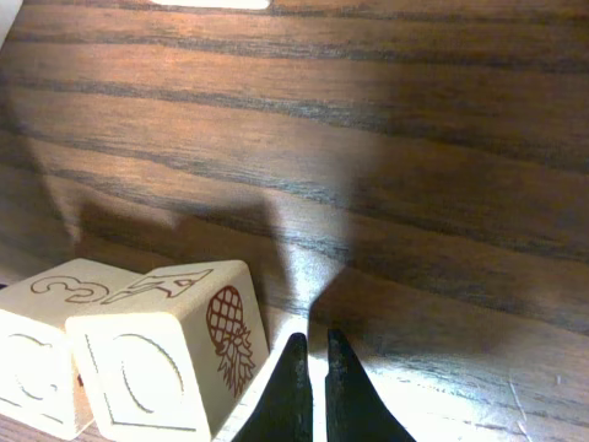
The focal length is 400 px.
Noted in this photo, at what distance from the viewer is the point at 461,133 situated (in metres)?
0.078

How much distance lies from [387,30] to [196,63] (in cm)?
4.4

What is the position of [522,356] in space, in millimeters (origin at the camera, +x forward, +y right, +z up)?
(84, 49, -29)

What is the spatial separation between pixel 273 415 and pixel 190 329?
1.02 inches

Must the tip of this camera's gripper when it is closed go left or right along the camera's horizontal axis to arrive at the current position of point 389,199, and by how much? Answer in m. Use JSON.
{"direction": "right", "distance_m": 0.018}

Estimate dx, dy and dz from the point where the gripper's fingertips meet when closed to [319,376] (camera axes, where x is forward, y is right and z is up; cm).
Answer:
(0.7, 0.4, -0.5)

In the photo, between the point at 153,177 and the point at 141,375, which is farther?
the point at 153,177

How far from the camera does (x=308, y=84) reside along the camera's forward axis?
86mm

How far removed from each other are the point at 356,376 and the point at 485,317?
34mm

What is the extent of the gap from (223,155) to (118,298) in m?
0.040

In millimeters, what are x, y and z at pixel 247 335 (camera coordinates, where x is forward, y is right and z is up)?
(96, -11, -28)

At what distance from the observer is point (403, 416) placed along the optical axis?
0.319 ft

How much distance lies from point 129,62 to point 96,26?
1.3cm

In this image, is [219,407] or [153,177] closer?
[219,407]

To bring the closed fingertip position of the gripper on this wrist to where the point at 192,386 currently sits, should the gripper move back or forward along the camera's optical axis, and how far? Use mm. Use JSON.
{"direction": "back", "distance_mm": 17}

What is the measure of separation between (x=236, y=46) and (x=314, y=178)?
1.36 inches

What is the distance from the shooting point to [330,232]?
0.092m

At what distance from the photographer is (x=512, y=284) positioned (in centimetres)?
8.2

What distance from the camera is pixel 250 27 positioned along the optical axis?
8.7 centimetres

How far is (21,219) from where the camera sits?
12.5cm

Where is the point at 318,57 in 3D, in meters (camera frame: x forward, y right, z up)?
(0.084, 0.005, 0.035)

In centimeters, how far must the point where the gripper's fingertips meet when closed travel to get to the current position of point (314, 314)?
1.2

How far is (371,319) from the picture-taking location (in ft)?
0.309

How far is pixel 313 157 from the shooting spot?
89 millimetres

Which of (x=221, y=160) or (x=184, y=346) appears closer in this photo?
(x=184, y=346)
